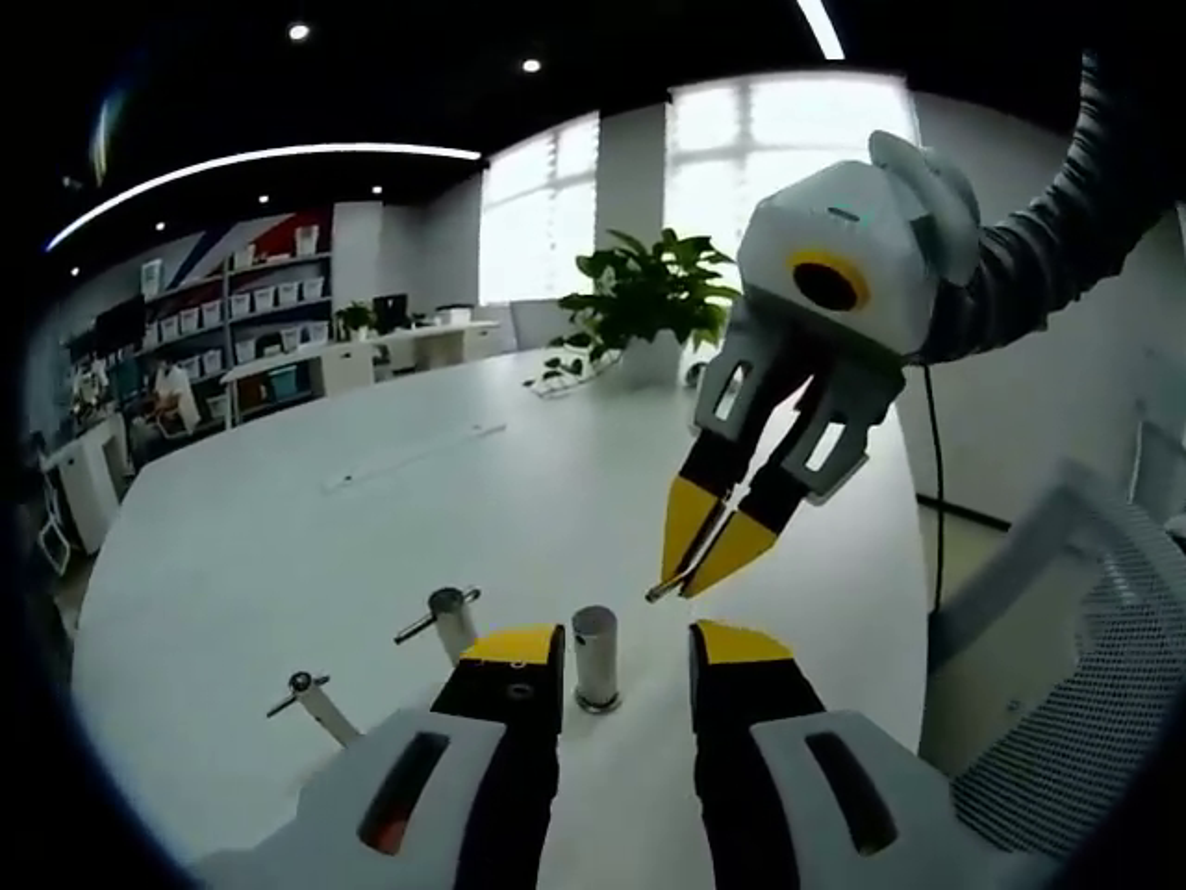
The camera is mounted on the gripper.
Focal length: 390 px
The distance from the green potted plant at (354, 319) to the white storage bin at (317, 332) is 184 centimetres.
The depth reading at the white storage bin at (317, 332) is 354 centimetres.
